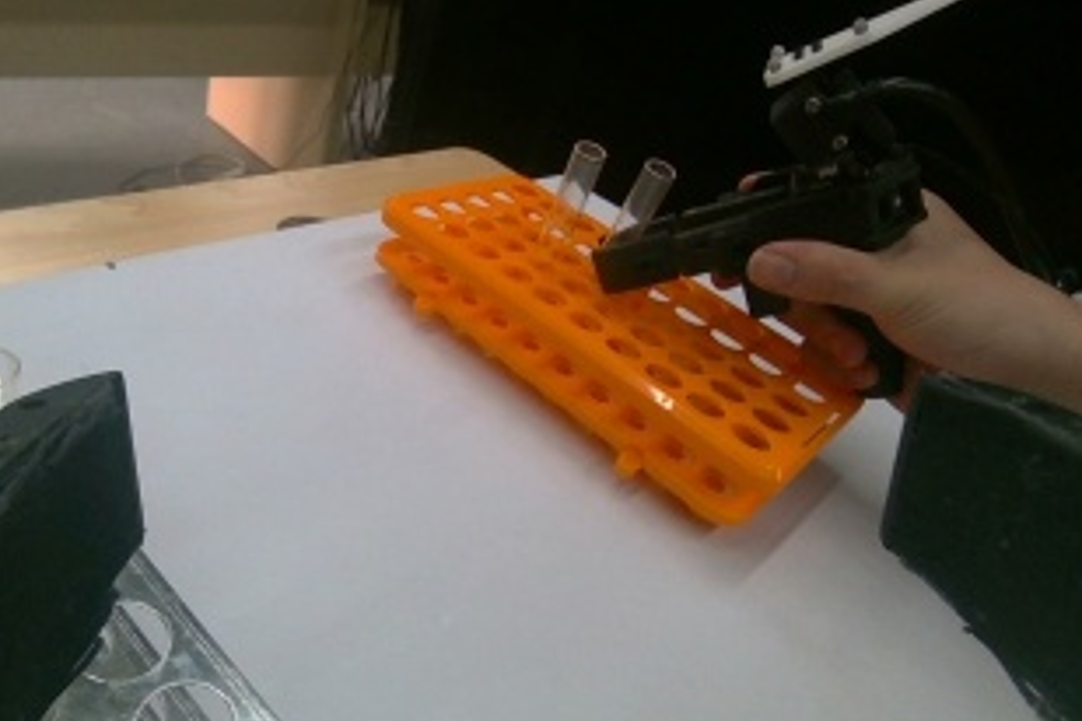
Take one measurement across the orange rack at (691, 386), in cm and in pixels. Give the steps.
True span ≈ 23.9 cm
Edges: (387, 206), (802, 467)
Apparent span = √((802 - 387)² + (467 - 206)²) = 490 px
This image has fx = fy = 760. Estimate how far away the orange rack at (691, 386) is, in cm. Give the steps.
Distance = focal length · true span / apparent span = 760 · 23.9 / 490 = 37.1 cm
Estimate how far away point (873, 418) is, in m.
0.453
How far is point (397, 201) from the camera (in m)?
0.416
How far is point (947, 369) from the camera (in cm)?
31.8
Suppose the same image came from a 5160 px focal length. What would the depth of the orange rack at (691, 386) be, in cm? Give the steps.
Distance = focal length · true span / apparent span = 5160 · 23.9 / 490 = 251.7 cm
